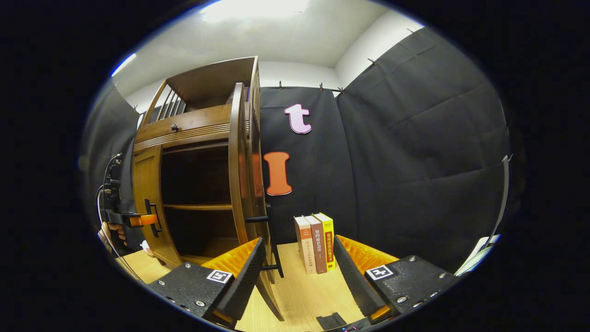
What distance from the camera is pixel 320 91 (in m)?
1.232

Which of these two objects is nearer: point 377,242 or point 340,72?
point 377,242

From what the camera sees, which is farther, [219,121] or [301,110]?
[301,110]

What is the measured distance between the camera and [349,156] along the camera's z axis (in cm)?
110.2

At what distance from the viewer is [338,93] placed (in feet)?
4.315

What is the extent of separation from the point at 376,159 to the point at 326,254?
29.32 inches

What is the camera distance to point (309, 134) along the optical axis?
1096 millimetres

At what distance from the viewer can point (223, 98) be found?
857 mm

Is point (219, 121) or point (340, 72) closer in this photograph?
point (219, 121)

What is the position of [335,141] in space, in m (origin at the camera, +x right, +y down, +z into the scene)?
(0.311, -0.246, 1.112)

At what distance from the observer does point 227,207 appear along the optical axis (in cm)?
43.7

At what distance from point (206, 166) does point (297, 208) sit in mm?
685

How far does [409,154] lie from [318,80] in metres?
2.104

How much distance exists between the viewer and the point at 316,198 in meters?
1.020

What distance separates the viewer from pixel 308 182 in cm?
103.2

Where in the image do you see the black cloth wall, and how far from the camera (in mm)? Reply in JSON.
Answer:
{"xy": [415, 161], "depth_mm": 604}

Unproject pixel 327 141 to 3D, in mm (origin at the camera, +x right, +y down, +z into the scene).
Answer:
(245, -242, 1105)

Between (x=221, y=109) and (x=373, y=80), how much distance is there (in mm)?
1055
